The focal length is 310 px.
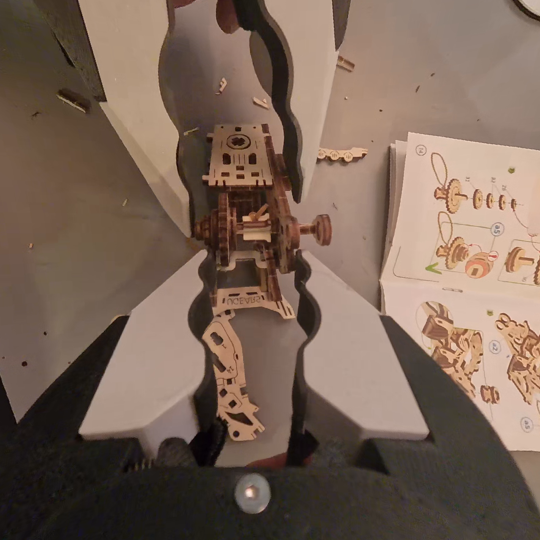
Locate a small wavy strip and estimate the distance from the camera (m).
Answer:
[341, 155], 0.193 m

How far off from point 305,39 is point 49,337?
0.186m

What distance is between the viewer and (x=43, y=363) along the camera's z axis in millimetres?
159

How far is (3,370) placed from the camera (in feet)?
0.512

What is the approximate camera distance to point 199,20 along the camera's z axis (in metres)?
0.197

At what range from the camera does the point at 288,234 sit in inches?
5.03

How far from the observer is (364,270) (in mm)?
189

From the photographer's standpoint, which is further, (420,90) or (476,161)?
(420,90)

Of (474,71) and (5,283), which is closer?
(5,283)

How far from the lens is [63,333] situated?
0.163m

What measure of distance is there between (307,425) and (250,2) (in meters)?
0.134

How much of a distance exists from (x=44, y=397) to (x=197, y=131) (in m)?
0.167

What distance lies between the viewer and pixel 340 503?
1.87 inches

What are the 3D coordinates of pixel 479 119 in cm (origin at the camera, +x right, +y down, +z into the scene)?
(13.6, -9.8, 21.2)

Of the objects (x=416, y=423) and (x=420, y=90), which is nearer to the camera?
(x=416, y=423)

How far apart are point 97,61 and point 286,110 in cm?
6.7

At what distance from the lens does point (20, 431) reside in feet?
0.192

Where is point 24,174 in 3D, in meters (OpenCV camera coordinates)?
(-0.142, -0.054, 0.172)
